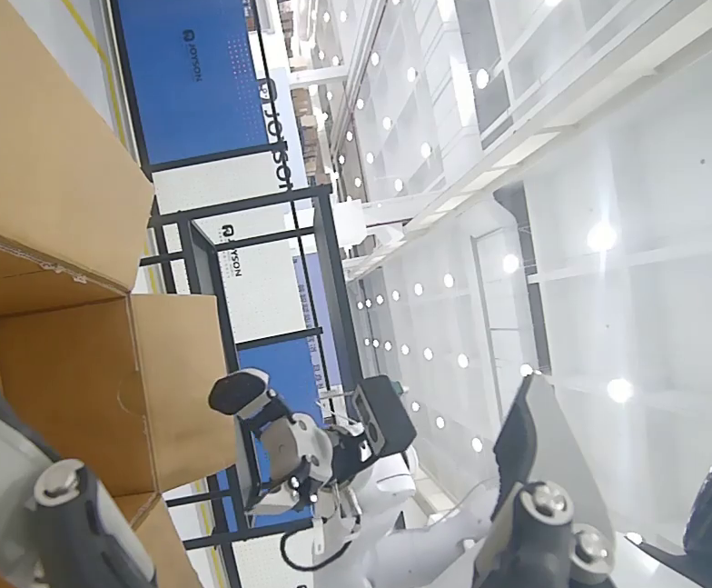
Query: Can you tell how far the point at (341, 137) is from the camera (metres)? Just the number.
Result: 6.74
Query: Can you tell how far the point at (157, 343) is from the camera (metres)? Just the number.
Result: 0.49
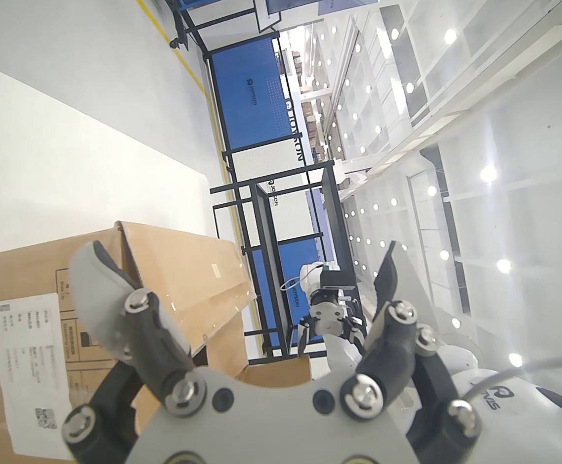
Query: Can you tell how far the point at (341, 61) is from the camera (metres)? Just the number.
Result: 4.87
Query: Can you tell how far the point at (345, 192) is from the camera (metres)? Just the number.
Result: 6.39
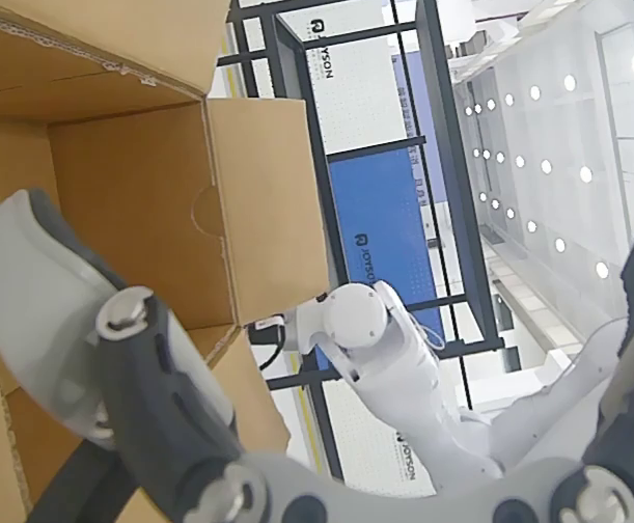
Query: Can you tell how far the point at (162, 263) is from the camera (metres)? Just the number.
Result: 0.53
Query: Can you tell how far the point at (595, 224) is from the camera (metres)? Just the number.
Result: 5.73
